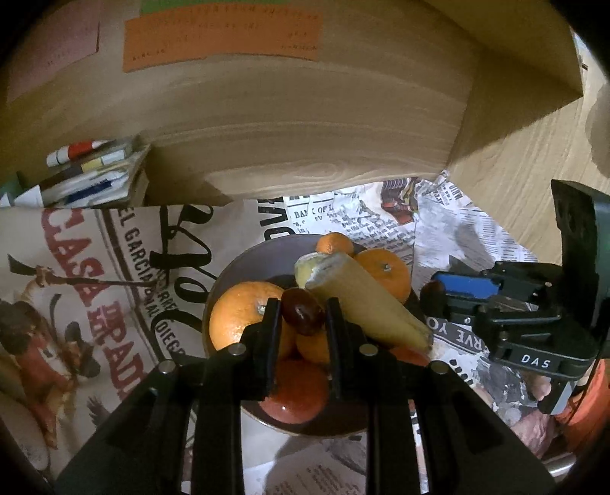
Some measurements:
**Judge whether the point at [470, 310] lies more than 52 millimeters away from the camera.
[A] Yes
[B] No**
A

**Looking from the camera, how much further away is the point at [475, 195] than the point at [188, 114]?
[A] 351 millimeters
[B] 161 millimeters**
B

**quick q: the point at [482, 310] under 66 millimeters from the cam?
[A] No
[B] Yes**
A

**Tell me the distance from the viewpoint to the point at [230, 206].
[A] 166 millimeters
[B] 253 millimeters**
B

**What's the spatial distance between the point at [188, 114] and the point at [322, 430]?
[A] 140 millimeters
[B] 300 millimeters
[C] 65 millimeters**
B

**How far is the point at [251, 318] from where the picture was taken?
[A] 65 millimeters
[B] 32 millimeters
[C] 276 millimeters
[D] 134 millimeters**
D

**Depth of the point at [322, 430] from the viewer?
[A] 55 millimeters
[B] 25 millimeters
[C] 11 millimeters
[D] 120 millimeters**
D

